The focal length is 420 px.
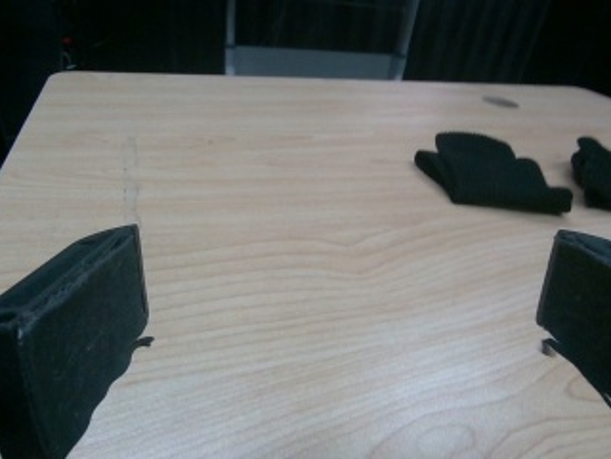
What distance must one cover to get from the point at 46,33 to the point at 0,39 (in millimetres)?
100

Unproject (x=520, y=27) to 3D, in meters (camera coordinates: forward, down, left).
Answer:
(1.557, -0.761, -0.811)

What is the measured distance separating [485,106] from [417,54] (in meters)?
1.206

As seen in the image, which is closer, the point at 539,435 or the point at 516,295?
the point at 539,435

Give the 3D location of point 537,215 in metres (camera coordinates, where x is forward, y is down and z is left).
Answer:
(0.309, -0.011, -0.173)

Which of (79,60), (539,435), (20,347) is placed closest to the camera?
(20,347)

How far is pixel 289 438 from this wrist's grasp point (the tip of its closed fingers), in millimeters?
75

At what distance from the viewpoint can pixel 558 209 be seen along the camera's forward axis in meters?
0.301

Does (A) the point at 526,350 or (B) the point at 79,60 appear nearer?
(A) the point at 526,350

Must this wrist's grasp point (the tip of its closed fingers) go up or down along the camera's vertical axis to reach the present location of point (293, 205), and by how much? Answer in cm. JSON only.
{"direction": "up", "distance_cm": 2.3}

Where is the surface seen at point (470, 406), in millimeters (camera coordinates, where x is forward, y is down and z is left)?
(166, 71, -66)

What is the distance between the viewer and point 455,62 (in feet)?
5.500

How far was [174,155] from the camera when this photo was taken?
1.049 ft

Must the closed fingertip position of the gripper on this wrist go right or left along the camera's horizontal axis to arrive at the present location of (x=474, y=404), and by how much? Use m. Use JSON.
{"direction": "right", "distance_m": 0.059}

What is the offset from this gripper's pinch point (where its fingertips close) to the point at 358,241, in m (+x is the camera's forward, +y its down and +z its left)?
(0.138, 0.000, -0.023)

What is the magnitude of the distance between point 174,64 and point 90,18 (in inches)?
10.44

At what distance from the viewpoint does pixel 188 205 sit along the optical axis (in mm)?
263

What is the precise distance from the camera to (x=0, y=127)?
1.079 m

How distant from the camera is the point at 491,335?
0.656 feet

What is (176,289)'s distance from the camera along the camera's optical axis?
0.200 meters

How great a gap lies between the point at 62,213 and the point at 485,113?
1.575 ft

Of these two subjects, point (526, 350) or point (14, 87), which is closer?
point (526, 350)

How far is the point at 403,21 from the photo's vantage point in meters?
1.548

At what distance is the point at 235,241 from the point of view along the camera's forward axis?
0.237 metres

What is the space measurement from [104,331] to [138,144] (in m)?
0.288

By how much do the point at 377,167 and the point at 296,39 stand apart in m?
1.292

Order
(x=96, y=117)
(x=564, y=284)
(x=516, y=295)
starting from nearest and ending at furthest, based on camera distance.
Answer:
(x=564, y=284) → (x=516, y=295) → (x=96, y=117)
